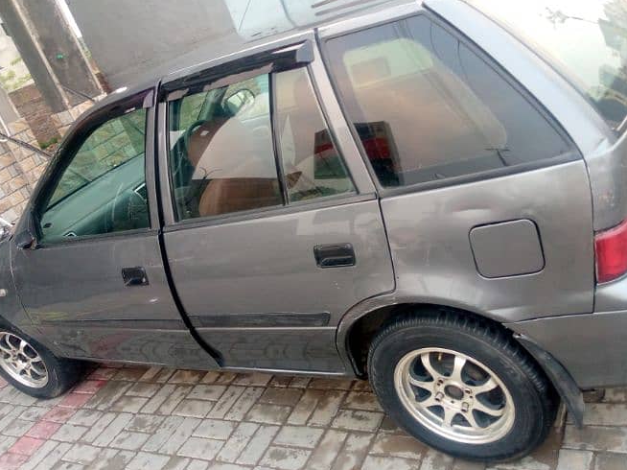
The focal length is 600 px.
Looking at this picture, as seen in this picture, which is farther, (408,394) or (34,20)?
(34,20)

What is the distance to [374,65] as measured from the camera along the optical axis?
218 cm

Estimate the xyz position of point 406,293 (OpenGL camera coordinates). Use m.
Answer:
(0.35, -0.22, -2.22)

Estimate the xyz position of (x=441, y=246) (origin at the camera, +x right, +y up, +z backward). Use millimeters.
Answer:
(450, -42, -2104)

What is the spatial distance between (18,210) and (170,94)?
18.5ft

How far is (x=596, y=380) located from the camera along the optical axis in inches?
82.7

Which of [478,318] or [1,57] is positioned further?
[1,57]

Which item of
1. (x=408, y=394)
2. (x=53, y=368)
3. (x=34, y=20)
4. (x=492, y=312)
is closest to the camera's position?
(x=492, y=312)

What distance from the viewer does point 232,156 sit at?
2656 millimetres

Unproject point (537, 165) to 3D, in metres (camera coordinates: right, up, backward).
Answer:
(0.71, 0.22, -1.89)

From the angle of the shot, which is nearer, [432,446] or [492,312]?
[492,312]

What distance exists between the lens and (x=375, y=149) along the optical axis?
2196 mm

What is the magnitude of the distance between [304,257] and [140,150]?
1104 millimetres

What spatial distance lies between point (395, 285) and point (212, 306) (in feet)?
3.14

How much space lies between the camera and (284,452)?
2912 millimetres

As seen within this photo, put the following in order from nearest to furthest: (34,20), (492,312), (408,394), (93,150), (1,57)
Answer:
(492,312) → (408,394) → (93,150) → (34,20) → (1,57)

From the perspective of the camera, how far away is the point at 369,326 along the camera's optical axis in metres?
2.55

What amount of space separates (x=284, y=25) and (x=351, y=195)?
2.96 ft

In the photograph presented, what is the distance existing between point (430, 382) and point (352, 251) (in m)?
0.66

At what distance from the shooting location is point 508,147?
194 centimetres

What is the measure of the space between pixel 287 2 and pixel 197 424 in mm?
2363

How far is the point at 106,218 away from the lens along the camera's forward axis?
10.2ft

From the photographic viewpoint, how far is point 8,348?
4.14m
